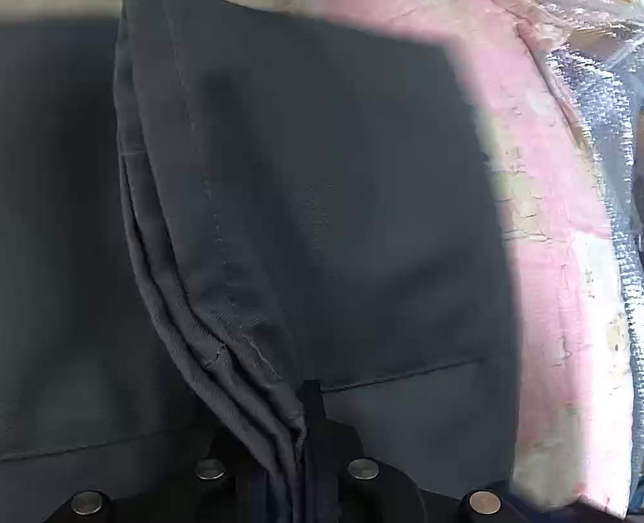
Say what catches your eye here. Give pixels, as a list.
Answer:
- pink bed (412,2)

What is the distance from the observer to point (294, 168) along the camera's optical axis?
14.1 centimetres

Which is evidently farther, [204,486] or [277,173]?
[277,173]

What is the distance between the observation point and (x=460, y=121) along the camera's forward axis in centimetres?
20.0

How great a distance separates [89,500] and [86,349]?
53 millimetres

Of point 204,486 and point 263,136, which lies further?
point 263,136

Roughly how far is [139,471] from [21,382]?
45 mm

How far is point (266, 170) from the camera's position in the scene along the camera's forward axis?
135 millimetres

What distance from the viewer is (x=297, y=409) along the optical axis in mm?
98

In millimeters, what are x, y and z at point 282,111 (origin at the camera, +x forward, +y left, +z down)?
(145, 14, -58)

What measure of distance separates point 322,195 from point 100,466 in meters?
0.119

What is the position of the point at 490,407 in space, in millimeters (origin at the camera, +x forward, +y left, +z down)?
(163, -79, 66)

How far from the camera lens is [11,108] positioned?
10.1 cm

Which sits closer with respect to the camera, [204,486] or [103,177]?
[204,486]

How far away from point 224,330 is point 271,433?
2.9 cm

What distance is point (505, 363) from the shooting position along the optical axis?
0.570 feet

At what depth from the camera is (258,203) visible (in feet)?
0.424

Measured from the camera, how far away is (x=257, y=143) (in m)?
0.135
